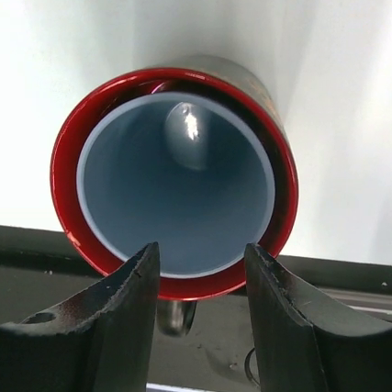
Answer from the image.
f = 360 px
Q: What is the distance that the fingertips are from the light blue cup at x=174, y=199?
Options: 10 cm | 16 cm | 6 cm | 4 cm
A: 6 cm
